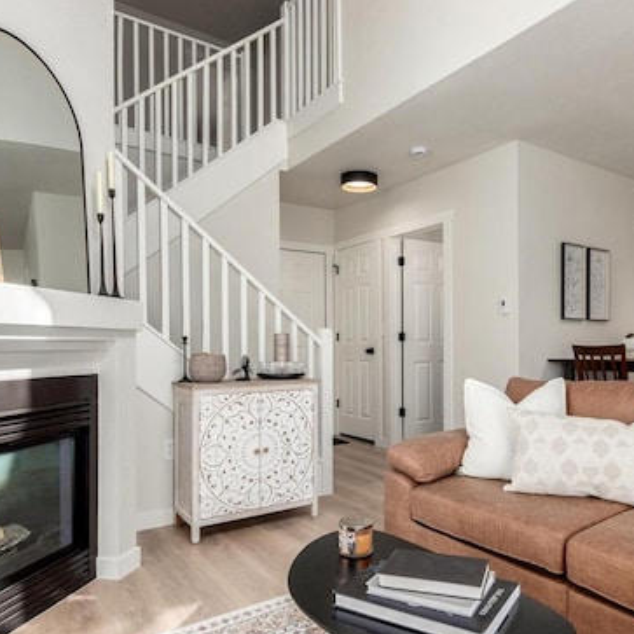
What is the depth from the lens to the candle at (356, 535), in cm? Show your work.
Opposite edges: (356, 516), (356, 559)
Real size across the view: about 12.2 cm
Apparent size = 559 - 516 = 43 px
Focal length: about 530 px
Distance = focal length * real size / apparent size = 530 * 12.2 / 43 = 150.4 cm
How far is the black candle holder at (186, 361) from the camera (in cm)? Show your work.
Opposite edges: (184, 334), (186, 381)
Real size across the view: about 27.5 cm
Apparent size = sqrt((186 - 184)^2 + (381 - 334)^2) = 47 px
Distance = focal length * real size / apparent size = 530 * 27.5 / 47 = 310.1 cm
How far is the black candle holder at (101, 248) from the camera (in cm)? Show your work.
Opposite edges: (100, 212), (103, 295)
Real size across the view: about 36.8 cm
Apparent size = sqrt((103 - 100)^2 + (295 - 212)^2) = 83 px
Distance = focal length * real size / apparent size = 530 * 36.8 / 83 = 235.0 cm
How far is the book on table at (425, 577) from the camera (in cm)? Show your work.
Opposite edges: (379, 565), (489, 580)
Real size across the view: about 24.6 cm
Apparent size = sqrt((489 - 379)^2 + (580 - 565)^2) = 111 px
Distance = focal length * real size / apparent size = 530 * 24.6 / 111 = 117.5 cm
